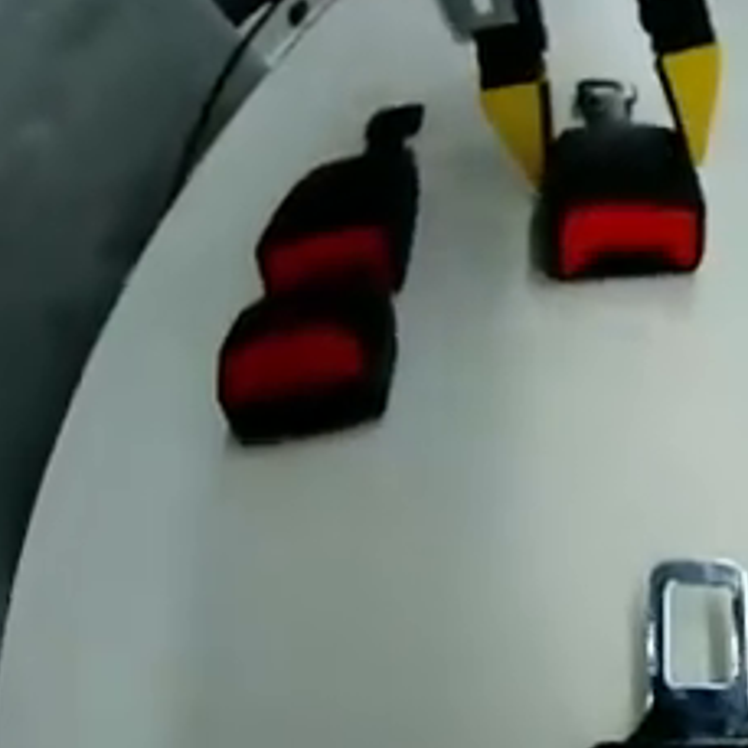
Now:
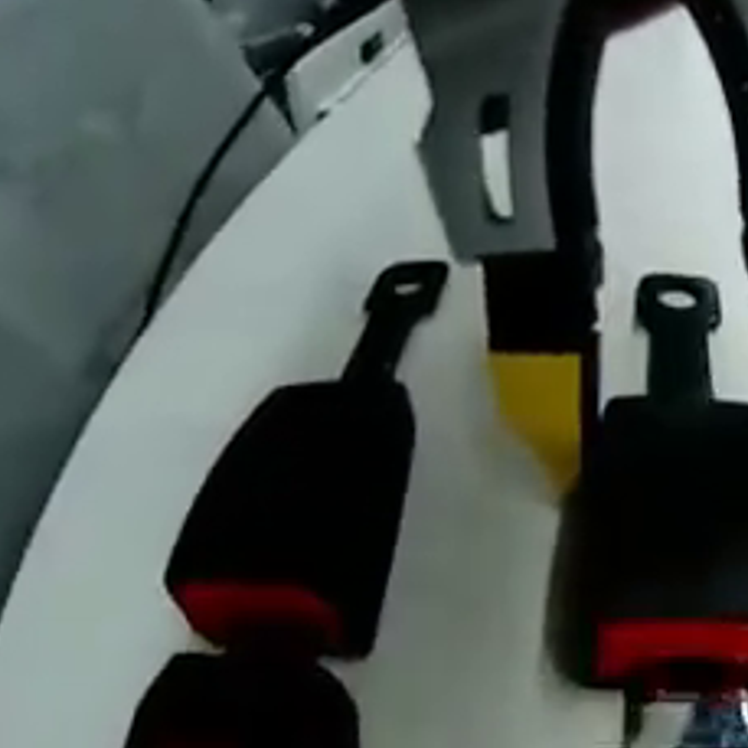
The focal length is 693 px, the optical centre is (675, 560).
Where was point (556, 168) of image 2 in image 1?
out of view
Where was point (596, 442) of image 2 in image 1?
[554, 153]
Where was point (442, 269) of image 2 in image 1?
[418, 106]
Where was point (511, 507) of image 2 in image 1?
[496, 214]
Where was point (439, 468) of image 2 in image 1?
[441, 204]
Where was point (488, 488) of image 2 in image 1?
[478, 208]
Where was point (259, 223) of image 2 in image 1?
[260, 116]
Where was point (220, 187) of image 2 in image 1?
[218, 101]
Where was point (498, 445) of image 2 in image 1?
[481, 187]
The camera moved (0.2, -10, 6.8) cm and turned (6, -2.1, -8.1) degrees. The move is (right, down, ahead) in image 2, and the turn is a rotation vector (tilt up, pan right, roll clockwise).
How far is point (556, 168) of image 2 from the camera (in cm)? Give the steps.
Match in image 1: out of view, so can't triangulate
Depth by eye ≈ 12.3 cm
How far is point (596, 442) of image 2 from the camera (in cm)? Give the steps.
Match in image 1: (554, 153)
Lens distortion: too large to triangulate
Depth by eye ≈ 16.4 cm
